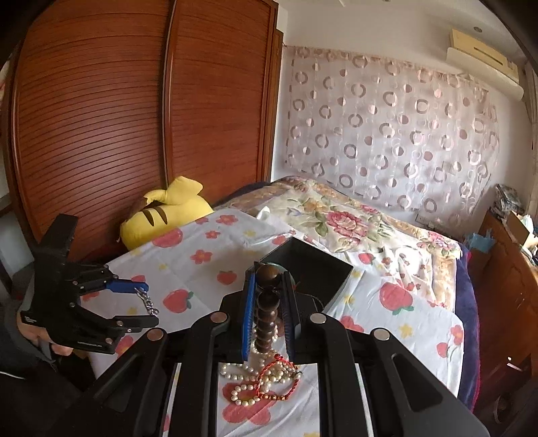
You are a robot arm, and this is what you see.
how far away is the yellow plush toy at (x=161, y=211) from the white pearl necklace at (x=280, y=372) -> The real-world distance between the white pearl necklace at (x=280, y=372) and the yellow plush toy at (x=161, y=211) is approximately 69.9 centimetres.
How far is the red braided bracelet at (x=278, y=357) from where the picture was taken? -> In this image, the depth of the red braided bracelet at (x=278, y=357) is roughly 22.0 centimetres.
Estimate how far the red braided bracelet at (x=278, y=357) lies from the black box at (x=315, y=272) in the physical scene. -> distance from the black box at (x=315, y=272) to the red braided bracelet at (x=278, y=357) is roughly 17.9 centimetres
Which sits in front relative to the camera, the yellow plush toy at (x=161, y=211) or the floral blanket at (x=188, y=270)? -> Of the two, the yellow plush toy at (x=161, y=211) and the floral blanket at (x=188, y=270), the one nearest the camera is the floral blanket.
